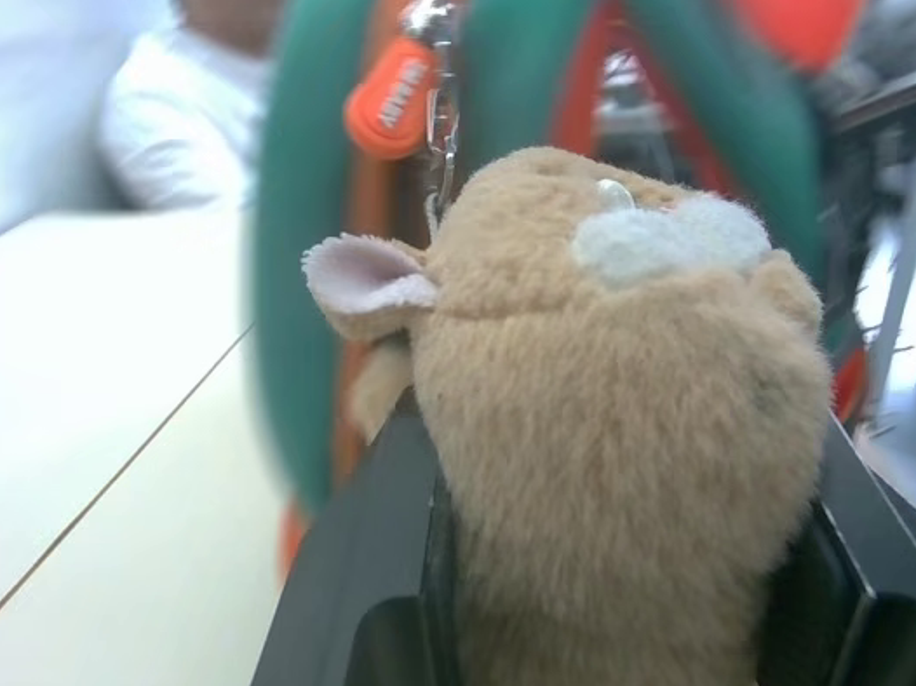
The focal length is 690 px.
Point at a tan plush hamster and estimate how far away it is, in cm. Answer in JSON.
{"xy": [619, 439], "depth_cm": 6.2}
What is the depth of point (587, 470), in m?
0.062
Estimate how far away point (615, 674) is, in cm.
6.8
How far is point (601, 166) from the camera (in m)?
0.091
